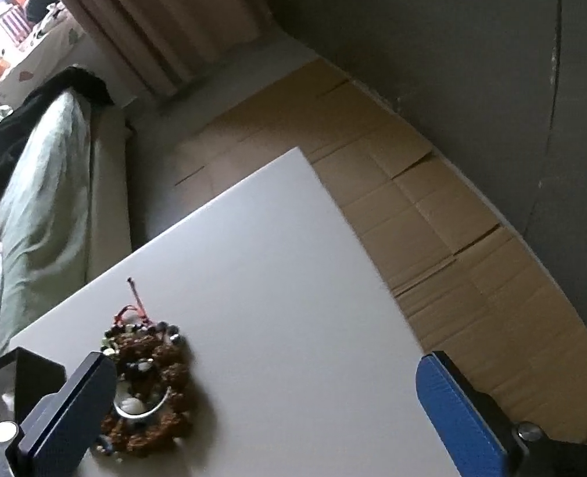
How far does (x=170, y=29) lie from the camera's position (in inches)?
48.59

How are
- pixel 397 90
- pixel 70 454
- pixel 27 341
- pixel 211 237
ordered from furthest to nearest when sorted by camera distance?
1. pixel 397 90
2. pixel 27 341
3. pixel 211 237
4. pixel 70 454

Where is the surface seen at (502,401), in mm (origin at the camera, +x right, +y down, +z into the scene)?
(363, 269, 490)

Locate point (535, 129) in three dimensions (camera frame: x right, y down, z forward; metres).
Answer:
(0.360, -0.162, 0.424)

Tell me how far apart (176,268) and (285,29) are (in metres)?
1.42

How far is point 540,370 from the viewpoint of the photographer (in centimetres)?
48.6

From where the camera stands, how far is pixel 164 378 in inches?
8.51

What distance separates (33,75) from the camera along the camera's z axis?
3.814 ft

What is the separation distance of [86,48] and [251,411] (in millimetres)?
1608

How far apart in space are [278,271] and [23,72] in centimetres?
166.2

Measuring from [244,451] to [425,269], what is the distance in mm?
564

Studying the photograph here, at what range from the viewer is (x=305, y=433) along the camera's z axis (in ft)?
0.61

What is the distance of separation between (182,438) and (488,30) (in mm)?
589

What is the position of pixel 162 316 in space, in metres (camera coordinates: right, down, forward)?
(-0.107, 0.064, 0.274)

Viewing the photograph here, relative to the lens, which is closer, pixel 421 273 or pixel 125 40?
pixel 421 273

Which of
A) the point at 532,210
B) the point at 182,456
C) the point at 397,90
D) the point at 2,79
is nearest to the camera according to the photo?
the point at 182,456

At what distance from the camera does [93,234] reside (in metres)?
0.72

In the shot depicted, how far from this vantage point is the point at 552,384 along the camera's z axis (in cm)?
46.3

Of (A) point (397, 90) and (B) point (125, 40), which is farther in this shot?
(B) point (125, 40)

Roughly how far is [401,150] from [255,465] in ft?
2.64

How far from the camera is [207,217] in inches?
12.26

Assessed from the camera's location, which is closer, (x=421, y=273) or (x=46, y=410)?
(x=46, y=410)

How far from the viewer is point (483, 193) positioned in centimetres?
69.2
